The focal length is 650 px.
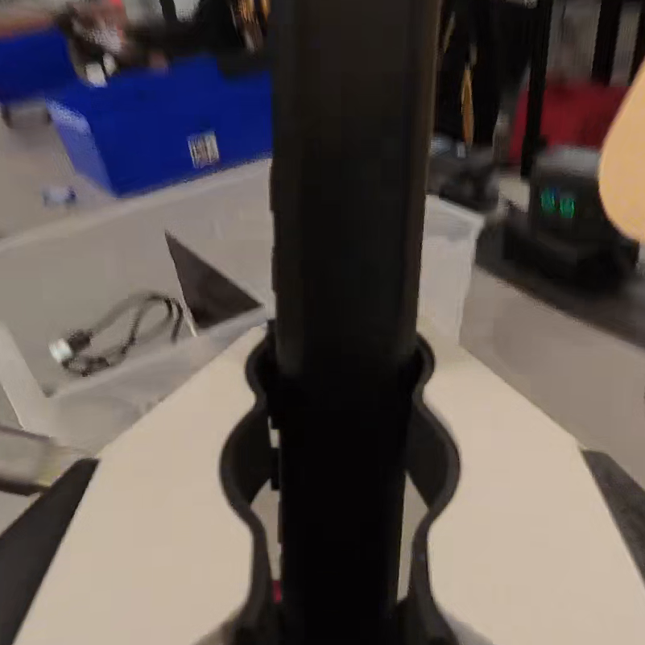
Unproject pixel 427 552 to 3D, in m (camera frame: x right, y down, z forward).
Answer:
(0.013, 0.028, 0.075)

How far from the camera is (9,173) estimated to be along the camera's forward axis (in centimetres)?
101.6

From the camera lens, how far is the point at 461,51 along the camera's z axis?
52.14 inches

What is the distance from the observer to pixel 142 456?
0.304ft

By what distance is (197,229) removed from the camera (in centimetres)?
54.1

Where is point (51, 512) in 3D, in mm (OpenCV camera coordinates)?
(-35, 25, 83)

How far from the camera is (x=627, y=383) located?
426mm

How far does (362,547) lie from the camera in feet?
0.391

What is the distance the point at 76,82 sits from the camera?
1.512 metres

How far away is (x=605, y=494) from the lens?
0.274ft

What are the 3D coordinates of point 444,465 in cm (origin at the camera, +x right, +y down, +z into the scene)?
(1.8, 2.2, 9.4)

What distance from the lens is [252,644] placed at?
69 mm
